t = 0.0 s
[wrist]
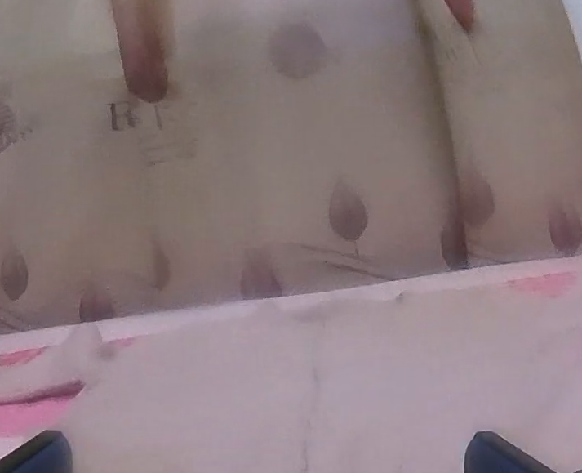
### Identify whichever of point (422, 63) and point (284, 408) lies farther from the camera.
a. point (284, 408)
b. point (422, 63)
b. point (422, 63)

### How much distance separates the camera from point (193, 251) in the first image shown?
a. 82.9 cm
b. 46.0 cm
a. 82.9 cm

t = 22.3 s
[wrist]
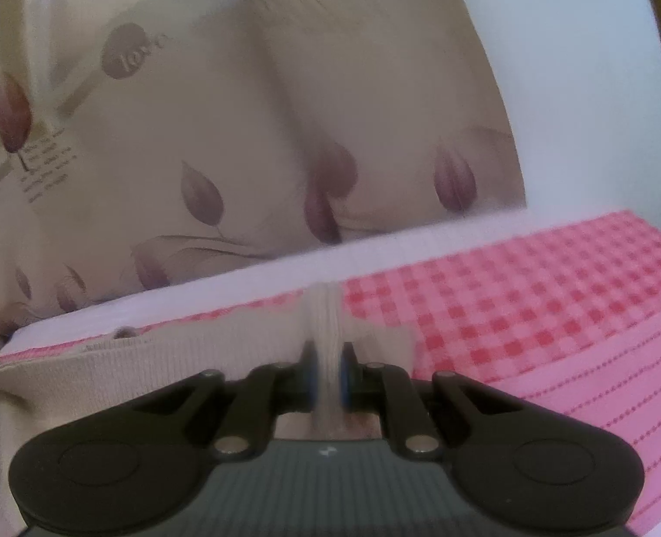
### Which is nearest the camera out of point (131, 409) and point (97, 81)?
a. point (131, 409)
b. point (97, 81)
a. point (131, 409)

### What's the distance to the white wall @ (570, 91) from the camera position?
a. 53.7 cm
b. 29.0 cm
b. 29.0 cm

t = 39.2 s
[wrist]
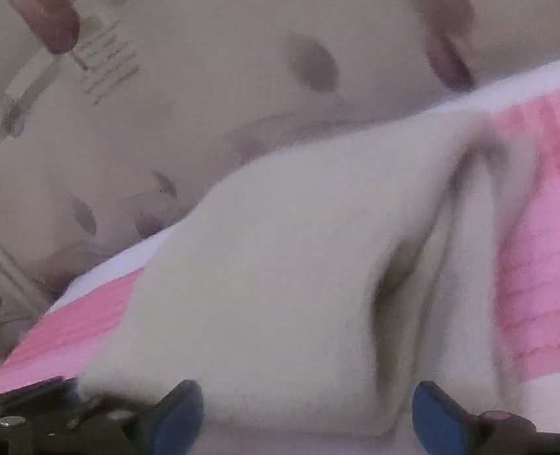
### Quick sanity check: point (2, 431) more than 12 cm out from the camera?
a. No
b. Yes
a. No

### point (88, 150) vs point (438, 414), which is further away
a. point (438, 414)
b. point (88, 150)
b. point (88, 150)

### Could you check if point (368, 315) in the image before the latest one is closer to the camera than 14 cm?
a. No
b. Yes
a. No

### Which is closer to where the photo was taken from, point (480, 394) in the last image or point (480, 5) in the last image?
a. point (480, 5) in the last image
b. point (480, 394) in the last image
b. point (480, 394) in the last image

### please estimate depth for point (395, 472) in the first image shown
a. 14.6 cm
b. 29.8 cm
b. 29.8 cm

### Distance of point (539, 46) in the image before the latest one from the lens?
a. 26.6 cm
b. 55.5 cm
a. 26.6 cm

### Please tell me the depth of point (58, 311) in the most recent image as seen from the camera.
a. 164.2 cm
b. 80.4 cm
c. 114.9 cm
b. 80.4 cm

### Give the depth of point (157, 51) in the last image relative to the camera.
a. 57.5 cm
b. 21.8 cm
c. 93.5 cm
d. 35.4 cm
a. 57.5 cm

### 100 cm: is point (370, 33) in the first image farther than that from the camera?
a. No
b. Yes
a. No

